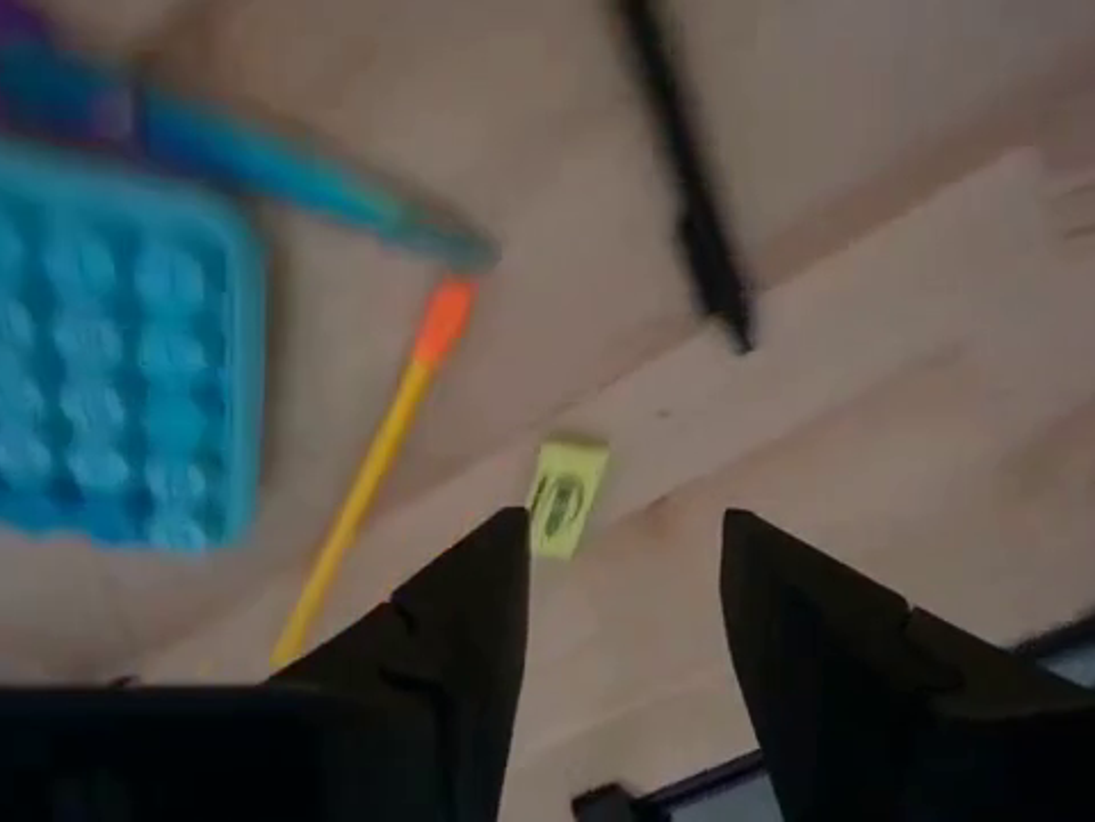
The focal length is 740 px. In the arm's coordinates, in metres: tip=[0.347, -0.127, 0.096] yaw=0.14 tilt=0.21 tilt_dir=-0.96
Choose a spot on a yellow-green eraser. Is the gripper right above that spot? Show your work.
Yellow-green eraser: pixel (562, 496)
Going straight down, the gripper lands at: (565, 286)
Offset right in the picture ≈ -0.002 m
Offset up in the picture ≈ -0.071 m
Picture right, in the arm's axes = (cos(yaw), sin(yaw)) = (cos(0.14), sin(0.14)) = (0.990, 0.140)
Picture up, in the arm's axes = (-sin(yaw), cos(yaw)) = (-0.140, 0.990)
Move = offset right × picture right + offset up × picture up = -0.002 × (0.990, 0.140) + (-0.071) × (-0.140, 0.990) = (0.008, -0.071) m
Goal = tip + move = (0.347, -0.127) + (0.008, -0.071) = (0.355, -0.198) m
Length of the move = √(0.008² + (-0.071)²) = 0.071 m
Lined up (within 0.02 m)? 0.071 ≥ 0.02, so no
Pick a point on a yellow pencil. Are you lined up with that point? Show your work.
Yellow pencil: pixel (361, 503)
Going straight down, the gripper lands at: (565, 286)
Offset right in the picture ≈ -0.066 m
Offset up in the picture ≈ -0.070 m
Picture right, in the arm's axes = (cos(yaw), sin(yaw)) = (cos(0.14), sin(0.14)) = (0.990, 0.140)
Picture up, in the arm's axes = (-sin(yaw), cos(yaw)) = (-0.140, 0.990)
Move = offset right × picture right + offset up × picture up = -0.066 × (0.990, 0.140) + (-0.070) × (-0.140, 0.990) = (-0.056, -0.079) m
Goal = tip + move = (0.347, -0.127) + (-0.056, -0.079) = (0.291, -0.206) m
Length of the move = √((-0.056)² + (-0.079)²) = 0.097 m
Lined up (within 0.02 m)? 0.097 ≥ 0.02, so no
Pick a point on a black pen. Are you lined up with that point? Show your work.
Black pen: pixel (687, 170)
Going straight down, the gripper lands at: (565, 286)
Offset right in the picture ≈ 0.030 m
Offset up in the picture ≈ 0.031 m
Picture right, in the arm's axes = (cos(yaw), sin(yaw)) = (cos(0.14), sin(0.14)) = (0.990, 0.140)
Picture up, in the arm's axes = (-sin(yaw), cos(yaw)) = (-0.140, 0.990)
Move = offset right × picture right + offset up × picture up = 0.030 × (0.990, 0.140) + 0.031 × (-0.140, 0.990) = (0.025, 0.035) m
Goal = tip + move = (0.347, -0.127) + (0.025, 0.035) = (0.372, -0.092) m
Length of the move = √(0.025² + 0.035²) = 0.043 m
Lined up (within 0.02 m)? 0.043 ≥ 0.02, so no
